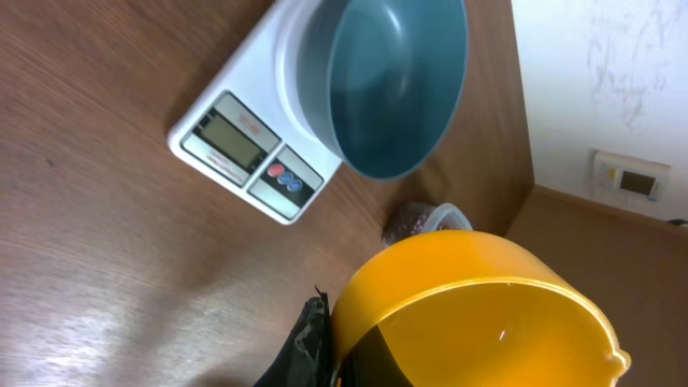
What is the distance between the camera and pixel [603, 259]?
Estimated at 85.2 centimetres.
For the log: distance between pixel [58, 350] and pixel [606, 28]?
I get 73.3 centimetres.
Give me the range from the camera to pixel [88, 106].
About 22.3 centimetres.
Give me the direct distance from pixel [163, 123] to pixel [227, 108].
Approximately 4.7 centimetres.
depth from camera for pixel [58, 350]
That's 26.2 centimetres.
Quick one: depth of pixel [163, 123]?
Pixel [163, 123] sits about 25.8 centimetres away.
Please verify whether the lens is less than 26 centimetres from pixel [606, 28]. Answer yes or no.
no
